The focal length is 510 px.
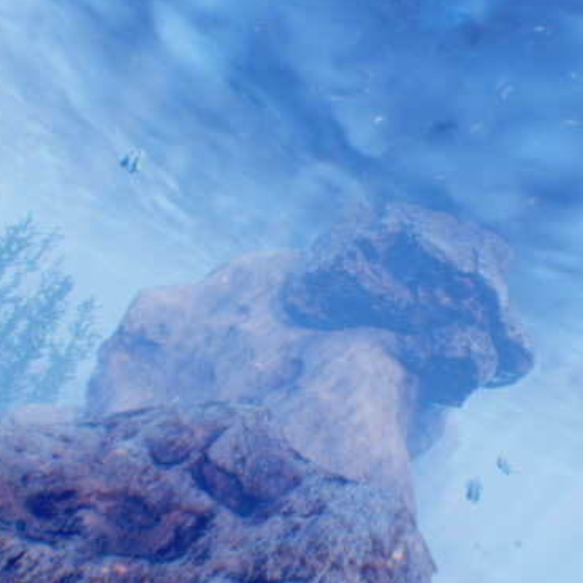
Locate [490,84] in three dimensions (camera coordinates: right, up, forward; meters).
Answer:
(3.79, 3.93, 9.21)

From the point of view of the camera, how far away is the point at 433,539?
35.9 m

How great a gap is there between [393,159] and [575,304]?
8.31 metres

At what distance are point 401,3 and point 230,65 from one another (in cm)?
550

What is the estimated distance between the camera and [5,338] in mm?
16335

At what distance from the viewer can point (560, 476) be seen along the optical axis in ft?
204

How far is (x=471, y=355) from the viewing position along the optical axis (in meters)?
12.7

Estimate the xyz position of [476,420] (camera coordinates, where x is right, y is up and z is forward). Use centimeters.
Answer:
(1880, -1298, 5040)

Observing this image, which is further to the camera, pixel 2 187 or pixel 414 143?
pixel 2 187

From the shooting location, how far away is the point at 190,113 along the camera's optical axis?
16.2 meters

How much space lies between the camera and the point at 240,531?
5337 millimetres

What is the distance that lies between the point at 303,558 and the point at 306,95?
10.5 metres

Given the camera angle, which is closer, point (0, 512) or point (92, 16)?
point (0, 512)

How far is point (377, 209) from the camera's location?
1601 cm

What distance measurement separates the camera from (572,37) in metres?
7.51

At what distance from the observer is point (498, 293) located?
12687mm

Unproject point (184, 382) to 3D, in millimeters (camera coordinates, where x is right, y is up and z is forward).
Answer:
(-2942, -2534, 14664)

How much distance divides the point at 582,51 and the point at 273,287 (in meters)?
10.8

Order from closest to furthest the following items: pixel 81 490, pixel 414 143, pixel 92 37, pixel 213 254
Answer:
pixel 81 490, pixel 414 143, pixel 92 37, pixel 213 254

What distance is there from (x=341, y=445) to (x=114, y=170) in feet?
66.6

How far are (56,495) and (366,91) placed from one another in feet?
31.4

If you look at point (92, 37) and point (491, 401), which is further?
point (491, 401)

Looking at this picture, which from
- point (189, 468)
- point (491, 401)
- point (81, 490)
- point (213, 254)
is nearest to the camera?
point (81, 490)
